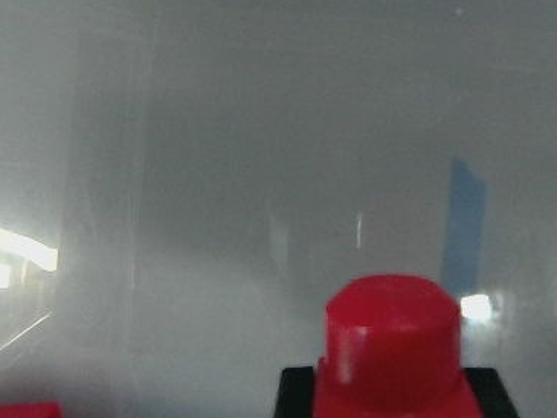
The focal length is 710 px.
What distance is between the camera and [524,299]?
193mm

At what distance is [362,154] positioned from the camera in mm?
191

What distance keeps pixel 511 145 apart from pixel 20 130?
0.137m

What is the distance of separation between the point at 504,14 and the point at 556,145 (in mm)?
38

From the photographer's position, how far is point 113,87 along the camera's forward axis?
0.652 ft

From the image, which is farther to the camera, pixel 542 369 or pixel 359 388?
pixel 542 369

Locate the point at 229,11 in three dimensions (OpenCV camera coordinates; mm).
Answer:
(-13, -53, 189)

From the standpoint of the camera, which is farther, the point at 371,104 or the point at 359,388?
the point at 371,104

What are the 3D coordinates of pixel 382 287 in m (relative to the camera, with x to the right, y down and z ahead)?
(0.021, 0.016, 0.142)

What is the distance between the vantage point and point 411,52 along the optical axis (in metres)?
0.184

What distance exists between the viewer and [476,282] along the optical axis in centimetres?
19.4

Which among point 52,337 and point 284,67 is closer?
point 284,67

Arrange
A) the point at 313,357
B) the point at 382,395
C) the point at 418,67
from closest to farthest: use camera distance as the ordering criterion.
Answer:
the point at 382,395 → the point at 418,67 → the point at 313,357

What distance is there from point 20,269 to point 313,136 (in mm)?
94

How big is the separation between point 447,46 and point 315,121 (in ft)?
0.135

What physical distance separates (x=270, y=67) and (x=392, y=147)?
4.0cm

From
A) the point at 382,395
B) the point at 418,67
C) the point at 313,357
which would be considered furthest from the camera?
the point at 313,357

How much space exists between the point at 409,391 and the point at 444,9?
0.330 ft

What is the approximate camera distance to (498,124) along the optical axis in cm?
18.4

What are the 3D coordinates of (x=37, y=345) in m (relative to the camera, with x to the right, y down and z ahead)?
(-0.070, 0.039, 0.218)

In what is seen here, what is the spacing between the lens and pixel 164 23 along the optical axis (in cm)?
19.3

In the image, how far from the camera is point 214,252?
0.204 m

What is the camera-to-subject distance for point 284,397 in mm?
146
